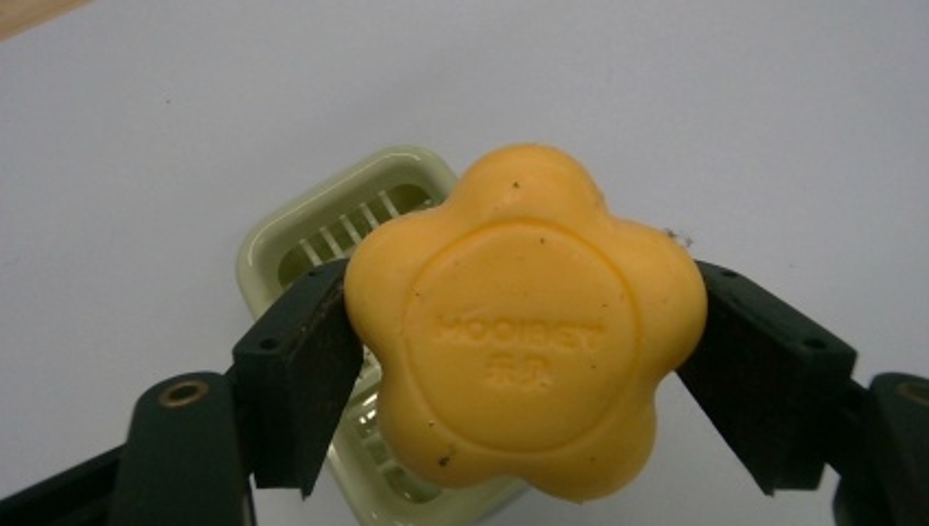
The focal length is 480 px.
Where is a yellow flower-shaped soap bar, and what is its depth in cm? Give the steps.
Location: (526, 301)
Endpoints: (411, 467), (611, 217)
Size in pixels = sqrt((611 - 411)^2 + (467 - 217)^2) = 320 px
Physical size ≈ 4.8 cm
Distance = focal length * physical size / size in pixels = 480 * 4.8 / 320 = 7.2 cm
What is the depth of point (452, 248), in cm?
6.9
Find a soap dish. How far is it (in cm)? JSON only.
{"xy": [397, 183], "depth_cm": 18.4}
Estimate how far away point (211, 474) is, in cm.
5.2
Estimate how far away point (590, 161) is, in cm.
20.8
